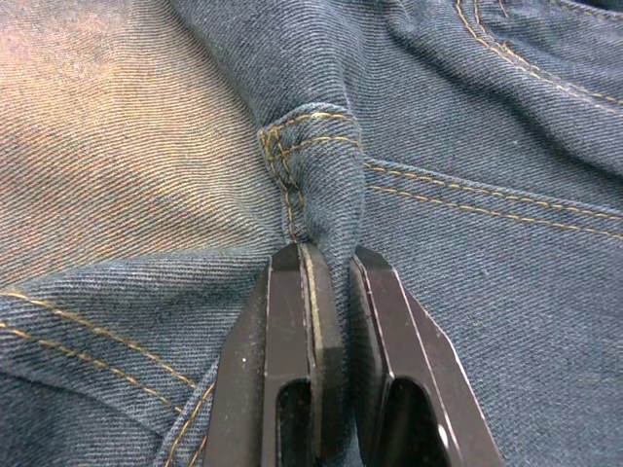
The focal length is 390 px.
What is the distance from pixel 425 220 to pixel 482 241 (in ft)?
0.054

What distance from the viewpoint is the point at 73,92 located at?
0.362 feet

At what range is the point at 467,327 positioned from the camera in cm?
9.6

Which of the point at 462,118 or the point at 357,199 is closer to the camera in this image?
the point at 357,199

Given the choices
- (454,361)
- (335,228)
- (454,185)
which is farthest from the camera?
(454,185)

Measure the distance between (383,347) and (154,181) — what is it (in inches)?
2.85

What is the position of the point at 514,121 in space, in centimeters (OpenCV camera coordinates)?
(6.1, -3.3, 11.4)

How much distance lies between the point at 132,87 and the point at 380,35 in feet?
0.253

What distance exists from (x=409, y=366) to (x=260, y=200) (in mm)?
61

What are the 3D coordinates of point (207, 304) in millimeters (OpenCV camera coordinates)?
(-24, 17, 90)

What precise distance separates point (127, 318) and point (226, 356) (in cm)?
3.1

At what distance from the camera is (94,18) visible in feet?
0.396

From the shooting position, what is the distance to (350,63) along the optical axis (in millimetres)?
108

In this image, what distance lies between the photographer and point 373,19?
0.119 m

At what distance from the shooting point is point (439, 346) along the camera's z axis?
64mm

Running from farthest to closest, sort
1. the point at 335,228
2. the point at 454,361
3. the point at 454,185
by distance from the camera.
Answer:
the point at 454,185 → the point at 335,228 → the point at 454,361

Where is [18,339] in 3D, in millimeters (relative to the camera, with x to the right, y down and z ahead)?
(-53, 20, 70)

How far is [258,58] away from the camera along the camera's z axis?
98 mm

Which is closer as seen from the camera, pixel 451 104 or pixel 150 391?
pixel 150 391

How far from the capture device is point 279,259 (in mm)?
84

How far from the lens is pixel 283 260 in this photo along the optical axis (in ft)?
0.273

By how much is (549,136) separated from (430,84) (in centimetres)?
3.8

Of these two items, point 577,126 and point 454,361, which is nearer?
point 454,361
